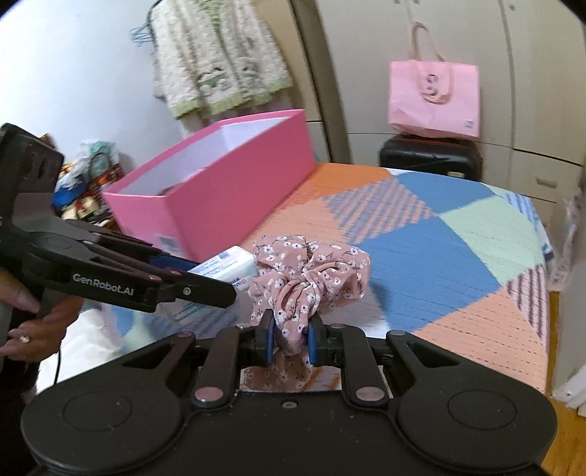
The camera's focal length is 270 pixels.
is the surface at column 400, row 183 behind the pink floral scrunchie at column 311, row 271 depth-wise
Yes
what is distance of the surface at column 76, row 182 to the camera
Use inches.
37.5 inches
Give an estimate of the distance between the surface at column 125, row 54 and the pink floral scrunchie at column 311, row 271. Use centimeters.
169.1 centimeters
